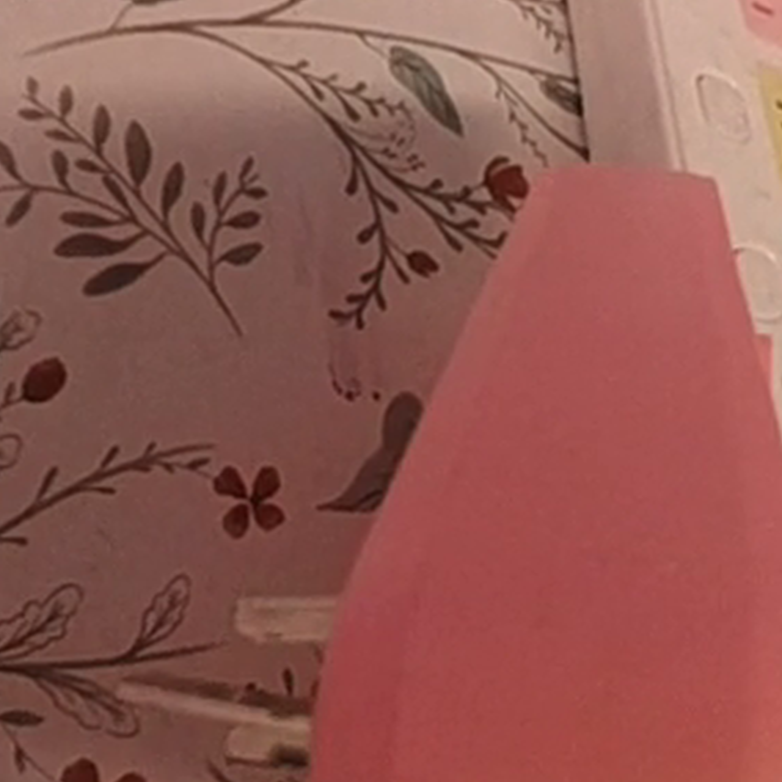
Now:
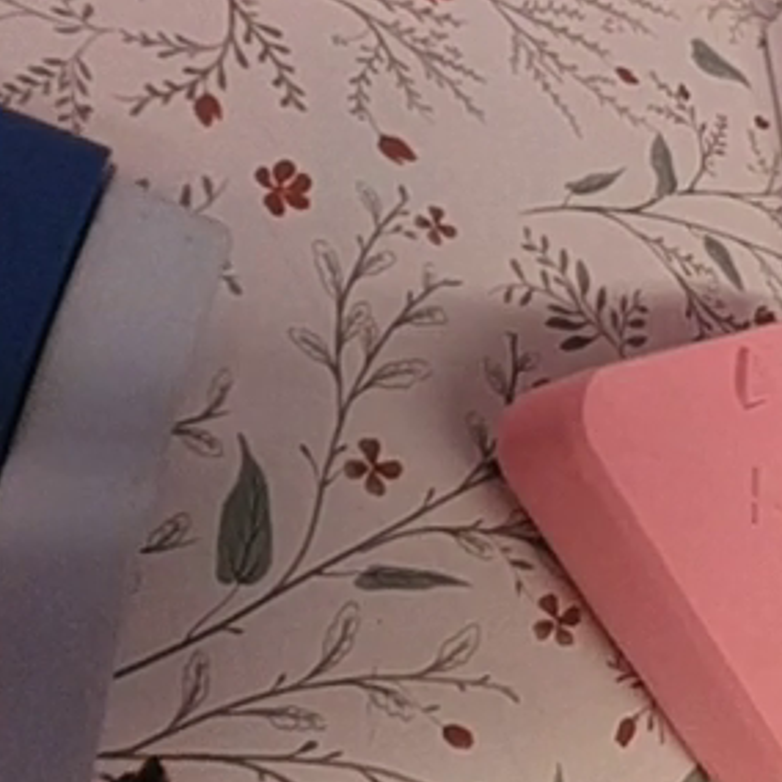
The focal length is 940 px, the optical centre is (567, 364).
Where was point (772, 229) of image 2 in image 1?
[523, 29]
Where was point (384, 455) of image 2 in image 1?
out of view
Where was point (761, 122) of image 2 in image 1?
out of view
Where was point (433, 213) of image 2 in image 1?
out of view
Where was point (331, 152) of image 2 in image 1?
out of view
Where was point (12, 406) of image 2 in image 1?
out of view
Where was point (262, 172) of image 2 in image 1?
out of view
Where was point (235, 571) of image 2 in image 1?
out of view
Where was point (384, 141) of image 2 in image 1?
out of view
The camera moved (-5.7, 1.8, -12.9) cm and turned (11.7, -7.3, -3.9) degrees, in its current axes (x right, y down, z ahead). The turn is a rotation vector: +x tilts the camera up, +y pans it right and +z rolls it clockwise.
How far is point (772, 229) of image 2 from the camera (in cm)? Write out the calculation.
Same point in image 1: (523, 29)
Lens distortion: too large to triangulate
Depth by eye ≈ 35.1 cm
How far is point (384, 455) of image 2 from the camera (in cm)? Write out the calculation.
Same point in image 1: out of view, so can't triangulate
Depth by eye ≈ 23.0 cm
